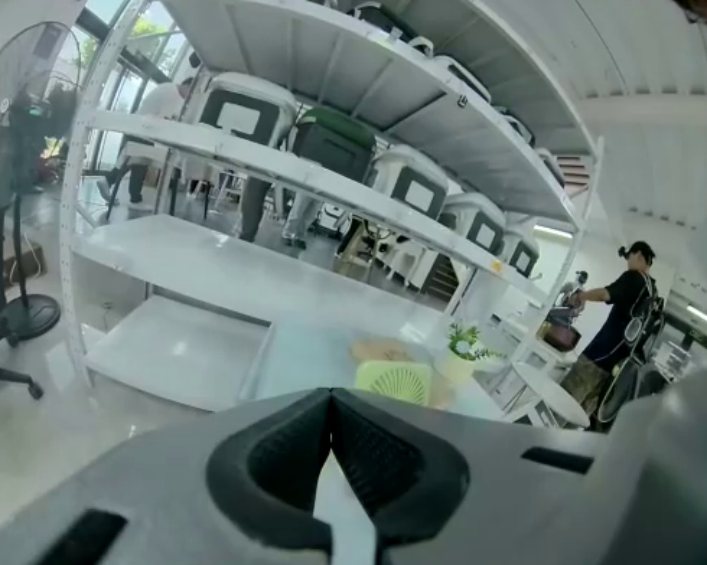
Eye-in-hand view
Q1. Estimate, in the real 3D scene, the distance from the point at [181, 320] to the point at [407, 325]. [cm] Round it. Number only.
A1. 113

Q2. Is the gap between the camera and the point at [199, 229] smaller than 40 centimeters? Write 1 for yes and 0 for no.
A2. 0

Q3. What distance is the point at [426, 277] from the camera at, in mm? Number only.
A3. 3672

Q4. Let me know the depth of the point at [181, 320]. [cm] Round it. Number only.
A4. 92

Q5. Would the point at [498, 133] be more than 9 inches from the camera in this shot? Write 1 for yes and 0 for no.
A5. 1

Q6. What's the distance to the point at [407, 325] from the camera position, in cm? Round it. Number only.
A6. 91

